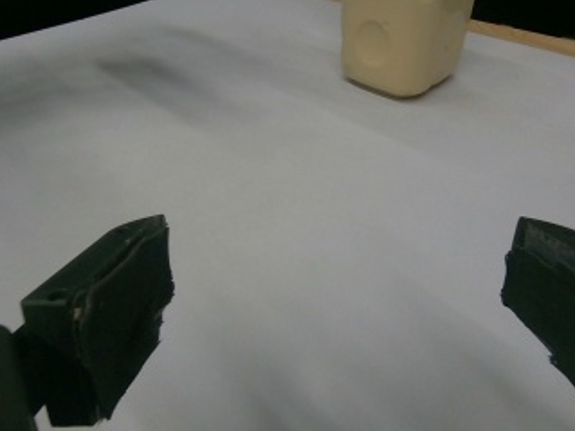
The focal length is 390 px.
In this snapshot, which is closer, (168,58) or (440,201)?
(440,201)

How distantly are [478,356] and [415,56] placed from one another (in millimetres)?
214

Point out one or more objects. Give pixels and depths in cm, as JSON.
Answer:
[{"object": "cup", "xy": [404, 42], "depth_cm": 27.7}]

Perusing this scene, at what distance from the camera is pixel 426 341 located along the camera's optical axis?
16.6 cm

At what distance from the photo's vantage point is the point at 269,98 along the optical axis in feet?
1.085

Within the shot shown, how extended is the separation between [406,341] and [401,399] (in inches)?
0.98

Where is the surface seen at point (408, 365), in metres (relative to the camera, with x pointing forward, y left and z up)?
(0.160, -0.050, -0.061)

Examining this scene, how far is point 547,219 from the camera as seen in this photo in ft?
0.691

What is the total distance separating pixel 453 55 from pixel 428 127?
7.6cm

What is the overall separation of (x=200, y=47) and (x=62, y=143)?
0.625ft

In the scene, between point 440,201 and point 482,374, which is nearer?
point 482,374

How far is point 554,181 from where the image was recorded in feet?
0.763

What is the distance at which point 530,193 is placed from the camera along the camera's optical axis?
22.5 centimetres

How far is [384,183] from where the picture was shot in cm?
24.2

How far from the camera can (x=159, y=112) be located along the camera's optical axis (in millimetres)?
326

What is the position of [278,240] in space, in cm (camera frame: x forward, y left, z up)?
(21.4, 0.5, -1.4)

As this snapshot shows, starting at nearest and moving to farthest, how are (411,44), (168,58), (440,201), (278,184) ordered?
(440,201), (278,184), (411,44), (168,58)

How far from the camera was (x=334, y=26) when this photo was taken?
0.444 meters
